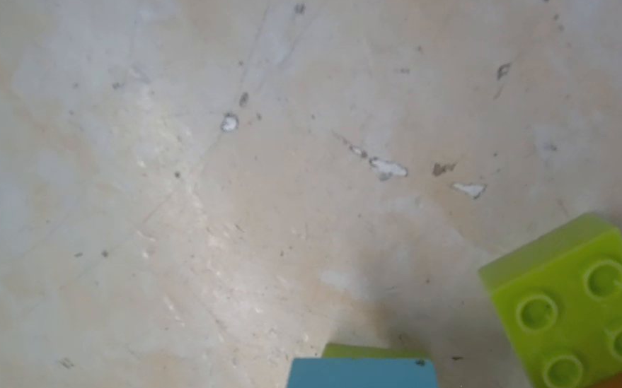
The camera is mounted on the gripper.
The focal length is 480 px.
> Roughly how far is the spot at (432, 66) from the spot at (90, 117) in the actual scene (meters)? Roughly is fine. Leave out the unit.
0.09
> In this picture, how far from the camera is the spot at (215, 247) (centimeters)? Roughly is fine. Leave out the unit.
14
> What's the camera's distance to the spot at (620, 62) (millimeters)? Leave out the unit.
112
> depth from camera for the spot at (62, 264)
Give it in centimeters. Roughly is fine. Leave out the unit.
15
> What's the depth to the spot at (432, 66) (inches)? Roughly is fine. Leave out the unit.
5
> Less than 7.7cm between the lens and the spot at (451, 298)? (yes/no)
No.
